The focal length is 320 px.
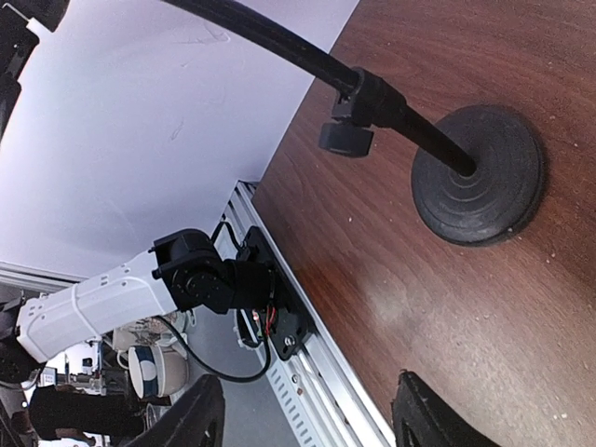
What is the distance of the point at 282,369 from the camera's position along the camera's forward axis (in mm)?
362

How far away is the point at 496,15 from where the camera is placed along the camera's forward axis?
0.701 ft

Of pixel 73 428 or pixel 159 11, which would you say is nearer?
pixel 159 11

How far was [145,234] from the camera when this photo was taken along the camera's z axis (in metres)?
0.535

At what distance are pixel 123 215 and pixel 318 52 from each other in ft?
1.635

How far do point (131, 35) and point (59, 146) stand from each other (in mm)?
202

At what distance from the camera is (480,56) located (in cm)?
22.7

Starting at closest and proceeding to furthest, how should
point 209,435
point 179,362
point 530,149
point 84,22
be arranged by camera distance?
point 209,435, point 530,149, point 84,22, point 179,362

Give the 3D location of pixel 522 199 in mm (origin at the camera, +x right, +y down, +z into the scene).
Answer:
(147, -15, 176)

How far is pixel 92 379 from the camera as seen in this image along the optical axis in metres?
2.198

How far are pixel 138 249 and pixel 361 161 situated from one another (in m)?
0.448

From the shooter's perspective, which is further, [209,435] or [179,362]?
[179,362]

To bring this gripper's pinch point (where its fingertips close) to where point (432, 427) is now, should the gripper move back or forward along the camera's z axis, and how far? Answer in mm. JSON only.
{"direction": "back", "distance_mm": 32}

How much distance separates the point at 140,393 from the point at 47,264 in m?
0.316

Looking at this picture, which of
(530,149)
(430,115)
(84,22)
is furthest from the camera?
(84,22)

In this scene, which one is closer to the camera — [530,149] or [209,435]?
[209,435]

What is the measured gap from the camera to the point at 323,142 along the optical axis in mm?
141

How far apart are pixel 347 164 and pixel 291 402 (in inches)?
11.27

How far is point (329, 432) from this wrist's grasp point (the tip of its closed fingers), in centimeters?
25.5

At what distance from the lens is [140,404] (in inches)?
80.43

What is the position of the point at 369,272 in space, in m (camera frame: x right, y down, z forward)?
(0.063, 0.048, 0.293)

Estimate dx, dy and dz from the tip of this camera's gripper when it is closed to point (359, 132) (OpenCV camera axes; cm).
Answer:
(2.4, -9.4, 4.2)

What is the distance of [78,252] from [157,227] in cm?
16.9

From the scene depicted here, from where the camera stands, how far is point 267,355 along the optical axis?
0.375 metres

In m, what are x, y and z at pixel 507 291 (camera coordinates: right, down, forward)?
(0.145, 0.050, 0.188)

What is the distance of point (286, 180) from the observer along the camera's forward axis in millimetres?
437

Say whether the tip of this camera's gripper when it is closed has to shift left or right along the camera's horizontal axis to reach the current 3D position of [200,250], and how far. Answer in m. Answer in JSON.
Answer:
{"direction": "left", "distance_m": 0.110}
